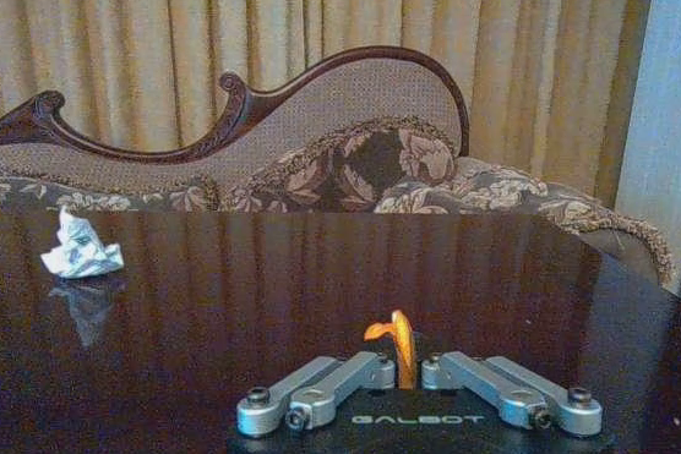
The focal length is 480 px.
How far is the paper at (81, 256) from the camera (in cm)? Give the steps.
Actual span ≈ 3.4 cm
Edges: (70, 278), (95, 231)
Span in the image = √((95 − 70)² + (278 − 231)²) = 53 px
Distance from the camera = focal length × actual span ÷ span in the image = 480 × 3.4 ÷ 53 = 30.8 cm
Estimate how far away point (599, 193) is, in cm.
240.1
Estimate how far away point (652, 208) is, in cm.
178.6
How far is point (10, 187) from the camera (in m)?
1.305
